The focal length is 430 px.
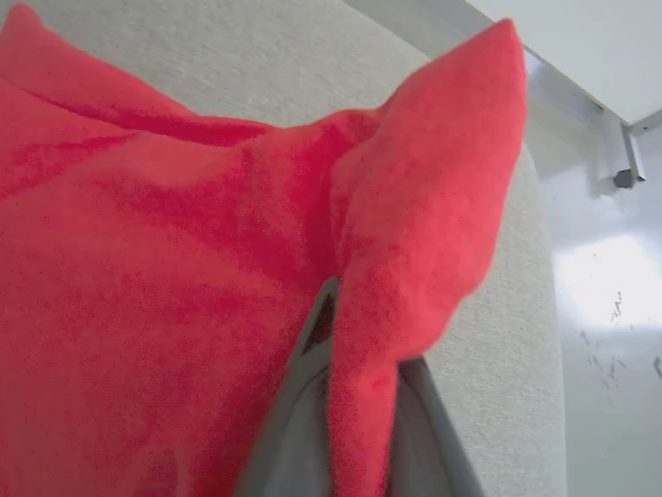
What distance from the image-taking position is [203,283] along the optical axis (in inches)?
5.92

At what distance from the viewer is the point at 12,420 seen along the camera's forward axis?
0.129 metres

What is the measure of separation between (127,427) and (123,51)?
6.80 inches

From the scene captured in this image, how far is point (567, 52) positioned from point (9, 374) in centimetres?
131.7

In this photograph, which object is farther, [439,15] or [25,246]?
[439,15]

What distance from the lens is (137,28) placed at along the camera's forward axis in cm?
21.7

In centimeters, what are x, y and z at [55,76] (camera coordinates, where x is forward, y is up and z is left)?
(17.2, 6.9, 11.0)

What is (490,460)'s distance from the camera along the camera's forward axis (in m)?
0.241

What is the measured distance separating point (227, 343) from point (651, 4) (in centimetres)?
126.3

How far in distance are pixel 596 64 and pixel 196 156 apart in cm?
129.3

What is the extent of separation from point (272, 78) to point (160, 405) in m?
0.192

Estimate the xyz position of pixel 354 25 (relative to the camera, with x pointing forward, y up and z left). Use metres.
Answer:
(0.320, 0.168, -0.019)

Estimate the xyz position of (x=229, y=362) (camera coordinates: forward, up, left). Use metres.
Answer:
(0.142, -0.038, 0.033)

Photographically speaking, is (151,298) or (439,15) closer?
(151,298)

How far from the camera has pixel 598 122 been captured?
4.637ft

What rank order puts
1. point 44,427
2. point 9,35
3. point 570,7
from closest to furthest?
1. point 44,427
2. point 9,35
3. point 570,7

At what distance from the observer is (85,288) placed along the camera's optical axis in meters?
0.140

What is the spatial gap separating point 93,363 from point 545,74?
4.927 ft

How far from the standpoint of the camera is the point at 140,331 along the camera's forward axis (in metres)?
0.142

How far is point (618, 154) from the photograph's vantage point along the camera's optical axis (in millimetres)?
1428

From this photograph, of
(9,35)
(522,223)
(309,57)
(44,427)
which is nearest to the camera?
(44,427)

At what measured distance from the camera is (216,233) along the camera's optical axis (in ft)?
0.517

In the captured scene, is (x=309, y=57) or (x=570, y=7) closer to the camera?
(x=309, y=57)
